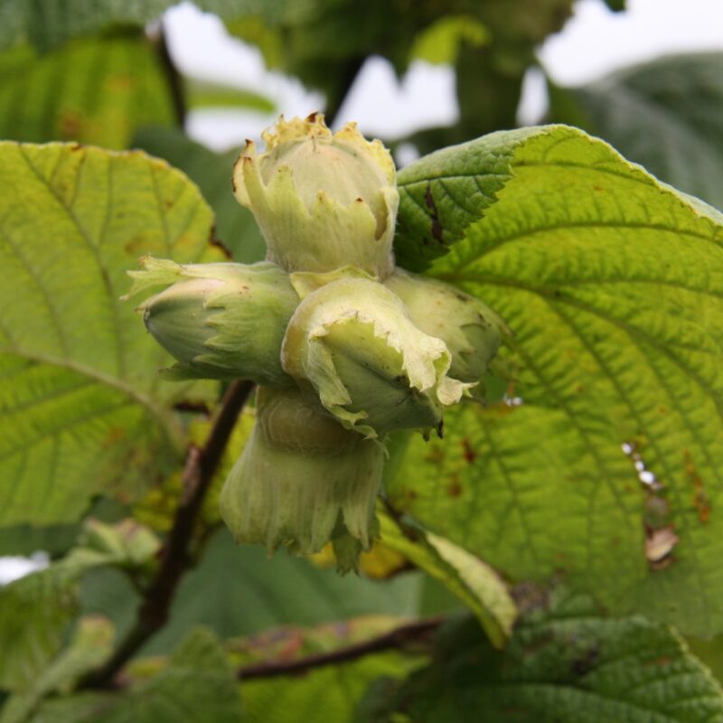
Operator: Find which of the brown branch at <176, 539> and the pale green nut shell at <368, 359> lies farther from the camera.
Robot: It's the brown branch.
